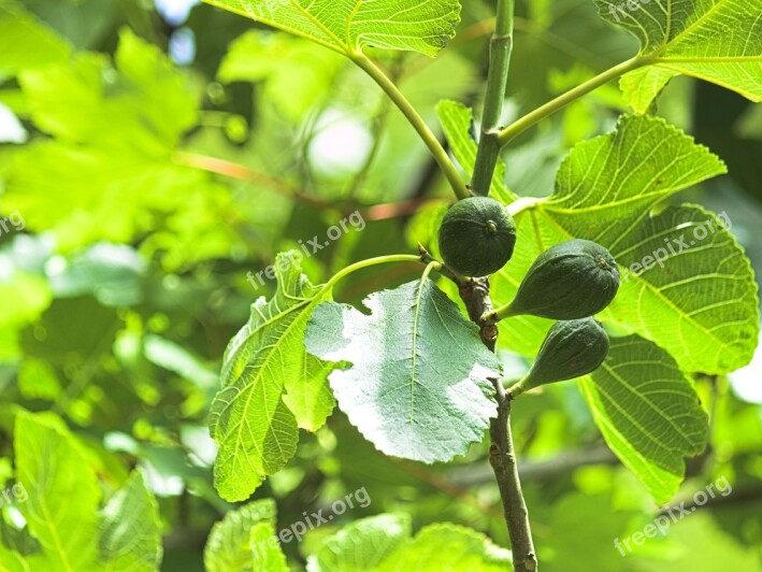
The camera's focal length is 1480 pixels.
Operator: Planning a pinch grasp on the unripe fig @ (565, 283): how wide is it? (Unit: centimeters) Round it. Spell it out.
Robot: three centimetres
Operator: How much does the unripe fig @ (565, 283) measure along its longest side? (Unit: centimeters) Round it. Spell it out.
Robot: five centimetres
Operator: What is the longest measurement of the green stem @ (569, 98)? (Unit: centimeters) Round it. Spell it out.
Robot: six centimetres
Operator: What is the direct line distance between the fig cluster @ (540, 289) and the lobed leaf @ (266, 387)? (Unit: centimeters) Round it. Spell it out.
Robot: eleven centimetres
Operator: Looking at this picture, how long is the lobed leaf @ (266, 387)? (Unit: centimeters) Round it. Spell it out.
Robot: nine centimetres
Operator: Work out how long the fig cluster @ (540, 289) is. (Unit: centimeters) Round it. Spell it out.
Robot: seven centimetres
